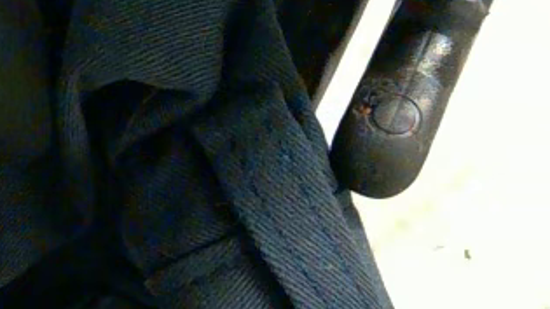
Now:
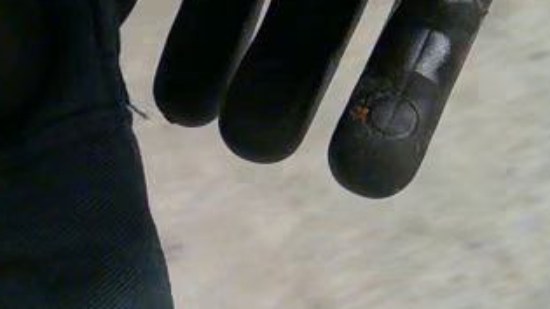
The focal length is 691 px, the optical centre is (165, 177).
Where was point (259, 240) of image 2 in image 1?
out of view
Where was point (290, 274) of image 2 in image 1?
out of view
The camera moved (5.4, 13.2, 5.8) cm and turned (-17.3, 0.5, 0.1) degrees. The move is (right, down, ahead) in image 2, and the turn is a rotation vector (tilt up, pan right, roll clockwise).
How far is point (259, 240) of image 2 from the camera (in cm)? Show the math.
In image 1: out of view, so can't triangulate
Estimated depth ~ 57.9 cm
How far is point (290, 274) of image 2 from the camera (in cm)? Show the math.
In image 1: out of view, so can't triangulate
Estimated depth ~ 57.0 cm
